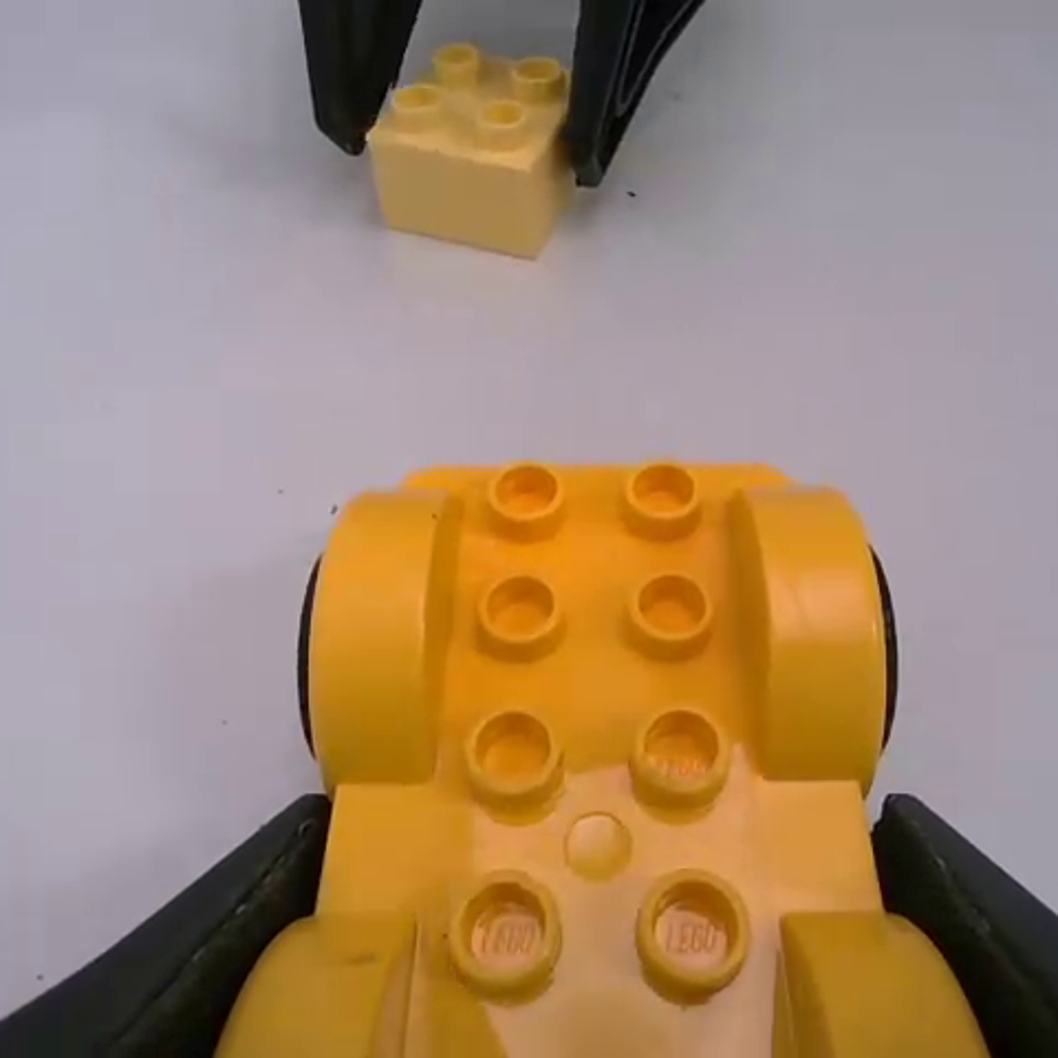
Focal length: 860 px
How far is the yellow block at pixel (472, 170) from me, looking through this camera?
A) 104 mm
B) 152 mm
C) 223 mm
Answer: B
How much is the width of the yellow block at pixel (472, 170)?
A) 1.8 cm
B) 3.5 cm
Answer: B
